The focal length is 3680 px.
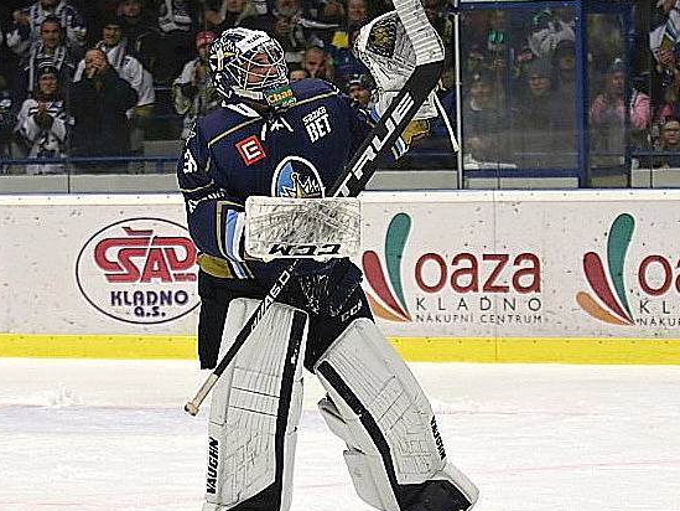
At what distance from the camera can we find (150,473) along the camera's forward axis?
1197 centimetres

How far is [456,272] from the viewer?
1741cm

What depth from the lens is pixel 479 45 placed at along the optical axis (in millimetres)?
18102

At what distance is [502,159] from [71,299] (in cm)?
228

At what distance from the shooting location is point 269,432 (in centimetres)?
889

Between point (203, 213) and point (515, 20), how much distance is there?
9277 mm

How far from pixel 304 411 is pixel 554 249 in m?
2.96

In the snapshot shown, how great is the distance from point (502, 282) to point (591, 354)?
58cm

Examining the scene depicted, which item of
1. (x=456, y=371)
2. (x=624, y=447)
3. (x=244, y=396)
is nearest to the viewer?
(x=244, y=396)

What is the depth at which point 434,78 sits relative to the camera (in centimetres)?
891

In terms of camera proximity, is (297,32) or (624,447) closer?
(624,447)

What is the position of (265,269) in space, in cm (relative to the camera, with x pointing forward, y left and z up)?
(895, 18, -3)

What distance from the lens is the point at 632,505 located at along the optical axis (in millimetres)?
10457

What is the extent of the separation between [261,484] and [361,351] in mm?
467

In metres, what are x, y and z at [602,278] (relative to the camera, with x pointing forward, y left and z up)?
(17.06, -1.22, -0.11)

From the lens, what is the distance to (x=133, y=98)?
19.1m

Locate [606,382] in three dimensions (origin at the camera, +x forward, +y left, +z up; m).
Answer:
(15.83, -1.15, -0.55)

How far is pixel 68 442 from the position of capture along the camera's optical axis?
1334 cm

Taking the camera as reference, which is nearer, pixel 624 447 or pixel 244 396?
pixel 244 396

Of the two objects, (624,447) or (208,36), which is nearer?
(624,447)

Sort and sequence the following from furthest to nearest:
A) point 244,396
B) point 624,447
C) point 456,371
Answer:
1. point 456,371
2. point 624,447
3. point 244,396

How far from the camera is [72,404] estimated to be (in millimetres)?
15288

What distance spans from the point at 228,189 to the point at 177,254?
903 centimetres
